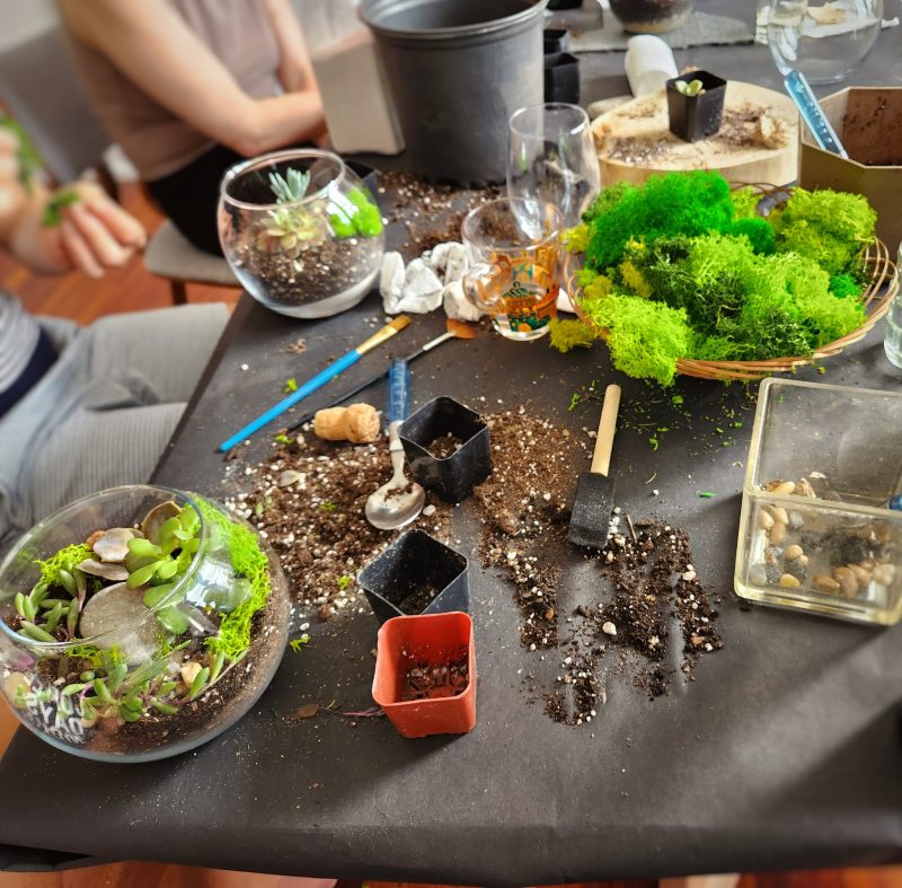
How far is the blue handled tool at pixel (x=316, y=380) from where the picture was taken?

89.8 centimeters

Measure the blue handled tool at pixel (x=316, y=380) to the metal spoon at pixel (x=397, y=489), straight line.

16.0 centimeters

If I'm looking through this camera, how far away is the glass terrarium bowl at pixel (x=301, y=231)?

92.8 centimeters

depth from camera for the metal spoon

78.9 centimeters

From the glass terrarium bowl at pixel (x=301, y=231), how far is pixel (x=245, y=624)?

39.6 centimeters

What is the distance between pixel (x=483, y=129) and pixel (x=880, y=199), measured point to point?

40.1 centimeters

